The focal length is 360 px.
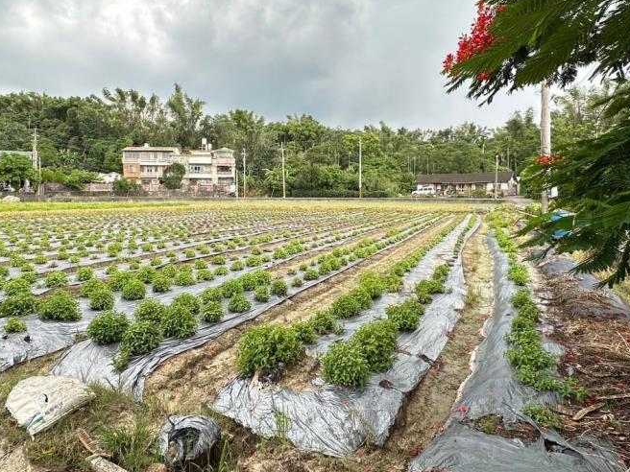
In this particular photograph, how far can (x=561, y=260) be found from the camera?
11.2 meters

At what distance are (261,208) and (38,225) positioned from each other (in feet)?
63.1

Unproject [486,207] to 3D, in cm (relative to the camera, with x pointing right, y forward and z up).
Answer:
(1783, 3949, 338)

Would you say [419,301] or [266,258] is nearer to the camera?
[419,301]

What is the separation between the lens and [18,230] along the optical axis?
16883 mm

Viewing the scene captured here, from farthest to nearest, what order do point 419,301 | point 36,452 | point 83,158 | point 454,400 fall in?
point 83,158
point 419,301
point 454,400
point 36,452

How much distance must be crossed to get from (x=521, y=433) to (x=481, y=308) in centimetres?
494

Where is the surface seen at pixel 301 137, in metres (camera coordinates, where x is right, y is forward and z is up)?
(-3.19, 69.64, 20.08)

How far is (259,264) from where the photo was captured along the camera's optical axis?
436 inches

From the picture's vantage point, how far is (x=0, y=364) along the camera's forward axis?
470cm

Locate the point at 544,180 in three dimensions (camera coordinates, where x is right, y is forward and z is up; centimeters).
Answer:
(149, 247, 39)

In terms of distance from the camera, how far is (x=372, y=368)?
16.1ft

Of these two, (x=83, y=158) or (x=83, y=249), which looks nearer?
(x=83, y=249)

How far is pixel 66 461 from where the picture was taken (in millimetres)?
2969

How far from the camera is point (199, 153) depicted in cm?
5460

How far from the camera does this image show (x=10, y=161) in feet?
117

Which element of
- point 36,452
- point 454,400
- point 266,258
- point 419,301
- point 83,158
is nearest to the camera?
point 36,452

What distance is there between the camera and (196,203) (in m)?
39.5

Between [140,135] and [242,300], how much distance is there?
65862 mm

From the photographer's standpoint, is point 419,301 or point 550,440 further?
point 419,301

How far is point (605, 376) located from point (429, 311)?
3.11 meters

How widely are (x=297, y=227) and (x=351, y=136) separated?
50.7 metres

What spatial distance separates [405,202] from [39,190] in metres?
44.5
